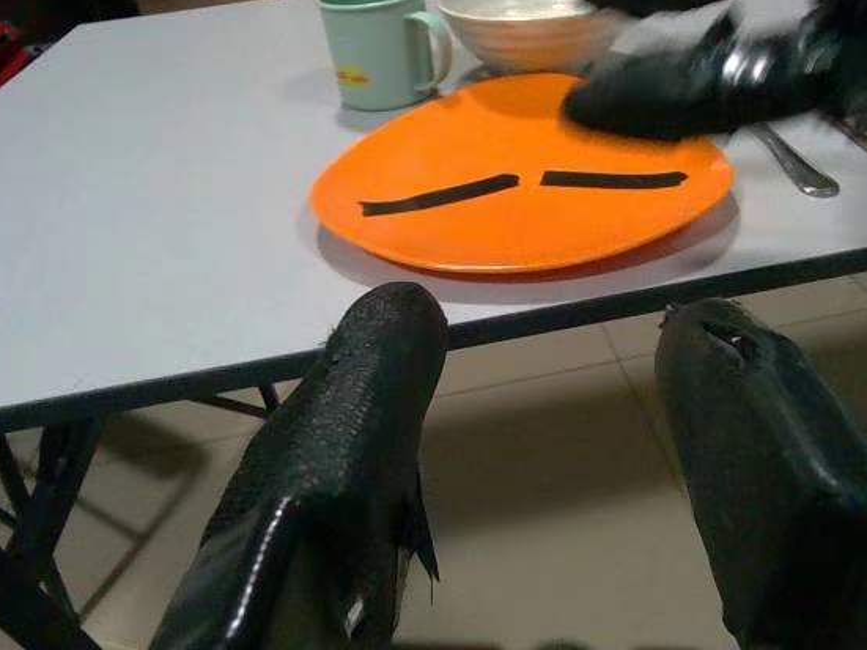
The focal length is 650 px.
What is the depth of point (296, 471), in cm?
5.9
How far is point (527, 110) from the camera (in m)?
0.44
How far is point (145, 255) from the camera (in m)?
0.37
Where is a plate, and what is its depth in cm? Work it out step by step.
Position in the image: (505, 195)
Opposite edges: (310, 196), (725, 158)
Size in pixels = √((725 - 310)² + (196 - 158)²) = 417 px
True size ≈ 23.2 cm
Distance from the camera = focal length · true size / size in pixels = 650 · 23.2 / 417 = 36.2 cm
